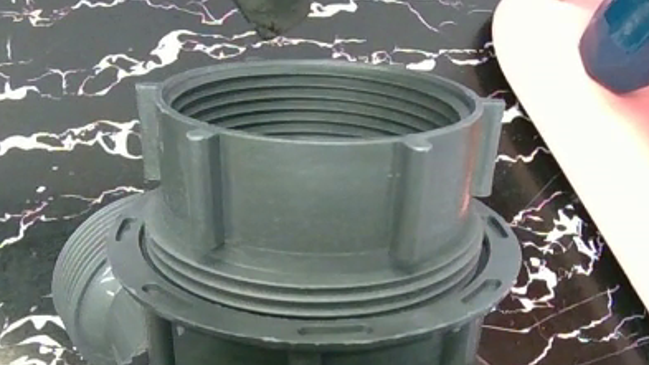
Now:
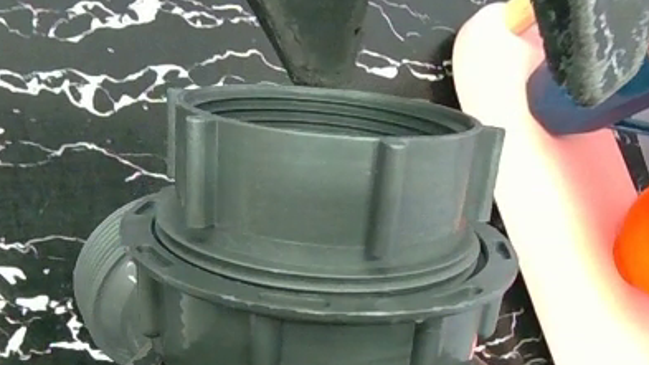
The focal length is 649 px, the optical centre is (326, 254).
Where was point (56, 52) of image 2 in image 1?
[87, 107]
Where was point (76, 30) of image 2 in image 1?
[104, 84]
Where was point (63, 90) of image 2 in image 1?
[97, 141]
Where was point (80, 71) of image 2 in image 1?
[111, 121]
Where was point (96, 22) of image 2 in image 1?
[122, 72]
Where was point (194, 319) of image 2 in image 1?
moved
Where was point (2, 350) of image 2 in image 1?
out of view
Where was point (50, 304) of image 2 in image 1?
hidden
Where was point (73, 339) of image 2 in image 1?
out of view
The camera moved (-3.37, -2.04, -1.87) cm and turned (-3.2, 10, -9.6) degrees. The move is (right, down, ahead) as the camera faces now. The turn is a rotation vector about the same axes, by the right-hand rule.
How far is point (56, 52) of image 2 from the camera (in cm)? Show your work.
Match in image 1: (87, 107)
Lens distortion: small
With the camera's turn undone = (87, 107) rotated by (3.2, -10, 9.6) degrees = (-22, 3)
Parallax in x = -22 − 56 = -78 px
Pixels from centre = -22 − 326 = -348 px
Depth = (focal length × move right − pixels from centre × move ahead) ÷ parallax = (649 × (-3.37) − (-348) × (-1.87)) ÷ (-78) = (-2187.13 − 650.76) ÷ (-78) = -2837.89 ÷ (-78) = 36.4 cm
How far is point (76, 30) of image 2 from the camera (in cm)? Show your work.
Match in image 1: (104, 84)
Lens distortion: small
With the camera's turn undone = (104, 84) rotated by (3.2, -10, 9.6) degrees = (2, -18)
Parallax in x = 2 − 76 = -74 px
Pixels from centre = 2 − 326 = -324 px
Depth = (focal length × move right − pixels from centre × move ahead) ÷ parallax = (649 × (-3.37) − (-324) × (-1.87)) ÷ (-74) = (-2187.13 − 605.88) ÷ (-74) = -2793.01 ÷ (-74) = 37.7 cm
